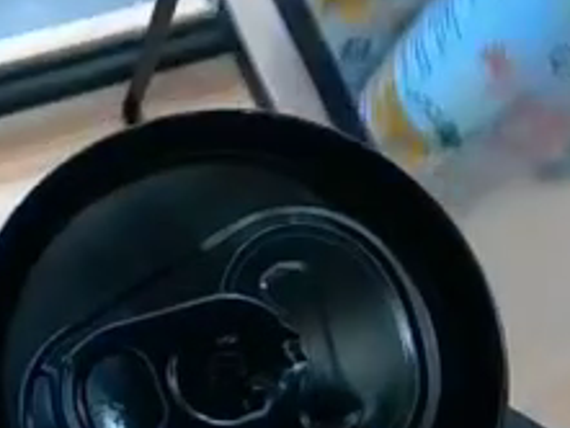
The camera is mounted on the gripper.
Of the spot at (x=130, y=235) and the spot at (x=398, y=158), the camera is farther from the spot at (x=398, y=158).
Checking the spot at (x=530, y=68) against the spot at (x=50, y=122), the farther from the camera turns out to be the spot at (x=50, y=122).
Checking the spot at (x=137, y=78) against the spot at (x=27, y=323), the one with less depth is the spot at (x=27, y=323).
